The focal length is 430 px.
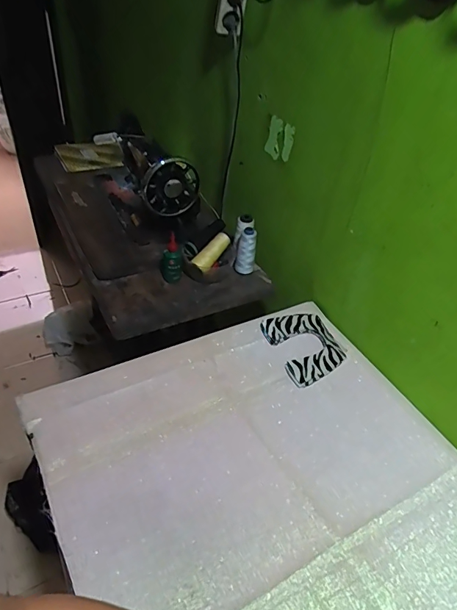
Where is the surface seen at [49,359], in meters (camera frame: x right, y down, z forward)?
(-0.730, 0.220, 1.755)

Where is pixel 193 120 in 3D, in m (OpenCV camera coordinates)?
(-0.102, -0.538, 1.257)

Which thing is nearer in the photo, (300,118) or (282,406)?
(282,406)

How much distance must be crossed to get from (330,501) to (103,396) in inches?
15.72

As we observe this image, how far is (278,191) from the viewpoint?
1.001 meters

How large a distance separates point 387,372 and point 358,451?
0.595ft

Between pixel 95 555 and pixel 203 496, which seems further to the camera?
pixel 203 496

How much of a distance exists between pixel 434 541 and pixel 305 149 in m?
0.747

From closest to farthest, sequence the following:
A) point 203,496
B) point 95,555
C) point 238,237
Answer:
point 95,555
point 203,496
point 238,237

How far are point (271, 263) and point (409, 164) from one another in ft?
1.422

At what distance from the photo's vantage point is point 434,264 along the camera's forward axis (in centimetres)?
67.3

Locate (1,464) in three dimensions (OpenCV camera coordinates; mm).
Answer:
(-745, 523, 1413)

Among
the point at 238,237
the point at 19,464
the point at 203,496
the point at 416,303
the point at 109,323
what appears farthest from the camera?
the point at 19,464

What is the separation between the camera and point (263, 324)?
2.877 feet

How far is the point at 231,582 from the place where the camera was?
0.547m

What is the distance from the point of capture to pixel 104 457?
661mm

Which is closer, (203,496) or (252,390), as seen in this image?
(203,496)

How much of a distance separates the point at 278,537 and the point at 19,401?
45.3 cm

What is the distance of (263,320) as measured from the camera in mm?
886

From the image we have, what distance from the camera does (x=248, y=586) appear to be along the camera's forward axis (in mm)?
545

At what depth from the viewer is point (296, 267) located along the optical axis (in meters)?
0.985

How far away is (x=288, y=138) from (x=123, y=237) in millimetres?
472

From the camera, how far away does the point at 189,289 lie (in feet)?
3.220
